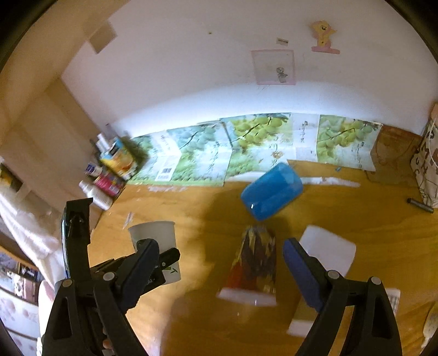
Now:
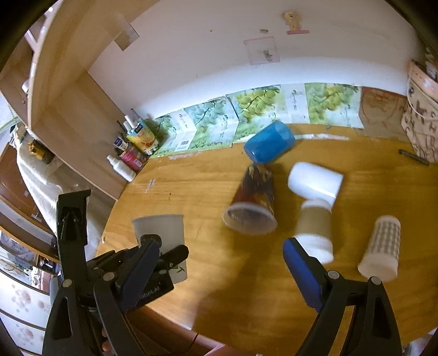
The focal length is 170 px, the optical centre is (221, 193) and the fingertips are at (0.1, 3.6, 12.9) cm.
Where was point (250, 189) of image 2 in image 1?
[251, 269]
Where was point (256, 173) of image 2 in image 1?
[257, 245]
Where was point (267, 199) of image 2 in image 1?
[271, 280]
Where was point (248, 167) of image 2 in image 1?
[248, 232]
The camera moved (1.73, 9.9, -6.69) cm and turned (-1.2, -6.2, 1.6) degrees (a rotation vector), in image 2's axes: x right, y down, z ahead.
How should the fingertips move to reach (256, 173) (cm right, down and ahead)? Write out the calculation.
Same point in image 1: (257, 245)
Lens distortion: small
With the camera's turn undone = (257, 245) rotated by (1.2, 6.2, -1.6) degrees = (278, 241)
Shift in y = 241 − 173 = 68 px
Pixels from centre = 241 − 193 = 48 px
Depth = (focal length × move down − pixels from centre × move ahead) / shift = (170 × 9.9 − 48 × (-6.69)) / 68 = (1683 − (-321.12)) / 68 = 2004.12 / 68 = 29.5 cm
Right of the camera = (x − centre x) × depth / focal length = (256 − 221) × 29.5 / 170 = 6.1 cm
Down from the camera = (y − centre y) × depth / focal length = (173 − 193) × 29.5 / 170 = -3.5 cm
Offset = (right, down, depth) − fingertips = (6.1, -3.5, 29.5) − (0.1, 3.6, 12.9) = (6.0, -7.1, 16.6) cm
Between the fingers? no
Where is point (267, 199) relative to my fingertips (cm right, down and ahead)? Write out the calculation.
Same point in image 1: (271, 280)
Lens distortion: too large to triangulate
Depth ≈ 25.4 cm
Right of the camera = (x − centre x) × depth / focal length = (267 − 221) × 25.4 / 170 = 6.9 cm
Down from the camera = (y − centre y) × depth / focal length = (199 − 193) × 25.4 / 170 = 0.9 cm
Offset = (right, down, depth) − fingertips = (6.9, 0.9, 25.4) − (0.1, 3.6, 12.9) = (6.8, -2.7, 12.5) cm
Between the fingers? no
